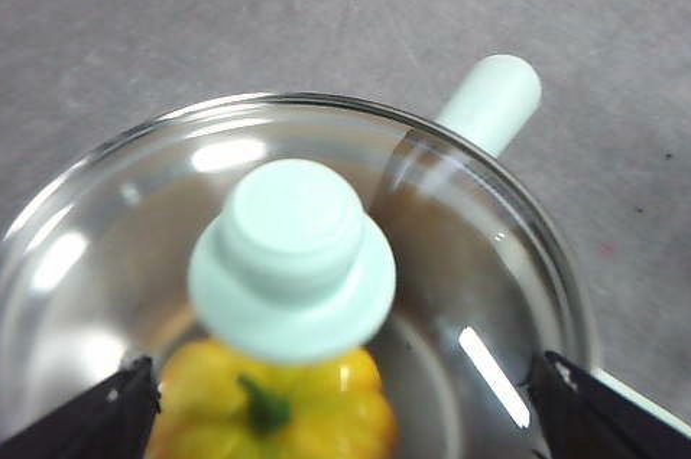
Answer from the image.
The correct sideways move for the gripper to avoid the knob near (294,253) is to the right.
Best lateral move for the gripper to line up with the lid near (279,350): left.
Sliding the lid near (279,350) over to the knob near (294,253) would move it in the image in this vertical direction: up.
